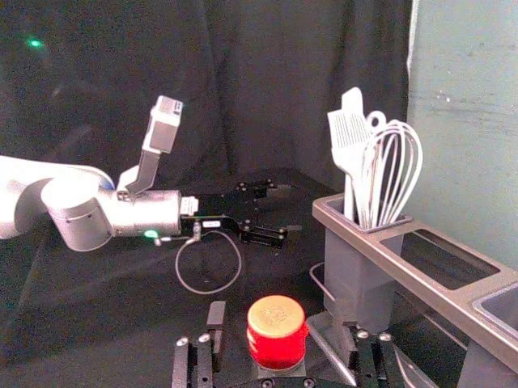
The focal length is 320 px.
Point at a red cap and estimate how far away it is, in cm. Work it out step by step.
Location: (277, 331)
Edges: (247, 333), (307, 333)
Span in pixels = 307 − 247 = 60 px
True span ≈ 3.0 cm
Depth = focal length × true span ÷ span in pixels = 320 × 3.0 ÷ 60 = 16.0 cm
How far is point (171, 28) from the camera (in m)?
0.67
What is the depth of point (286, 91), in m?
0.81
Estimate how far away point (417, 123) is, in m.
0.84
